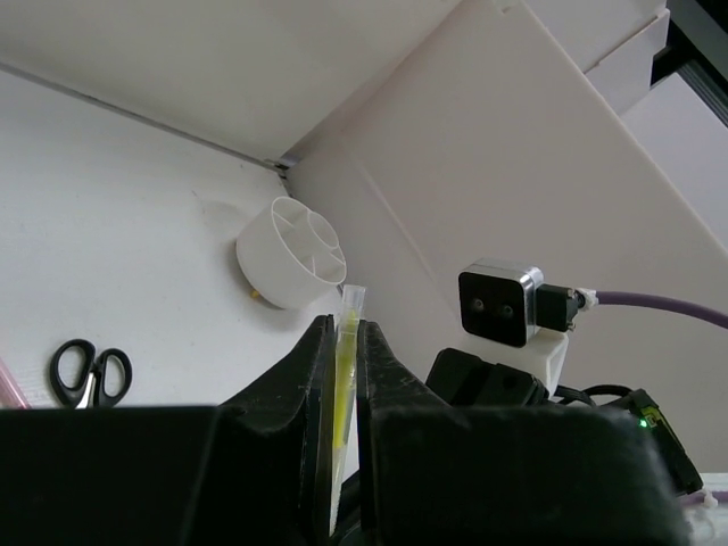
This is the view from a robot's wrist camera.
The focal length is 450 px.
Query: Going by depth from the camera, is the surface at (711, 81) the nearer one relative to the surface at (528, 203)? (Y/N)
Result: N
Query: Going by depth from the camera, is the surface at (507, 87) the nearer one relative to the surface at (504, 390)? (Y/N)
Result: N
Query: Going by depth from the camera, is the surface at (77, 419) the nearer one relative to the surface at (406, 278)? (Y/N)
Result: Y
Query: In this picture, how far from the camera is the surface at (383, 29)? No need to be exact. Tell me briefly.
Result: The scene depth at the surface at (383, 29) is 72 cm.
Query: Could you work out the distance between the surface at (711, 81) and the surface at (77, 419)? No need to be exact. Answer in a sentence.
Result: The surface at (77, 419) lies at a distance from the surface at (711, 81) of about 361 cm.
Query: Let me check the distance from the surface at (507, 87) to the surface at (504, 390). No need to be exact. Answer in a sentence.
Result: The estimated distance from the surface at (504, 390) to the surface at (507, 87) is 70 cm.
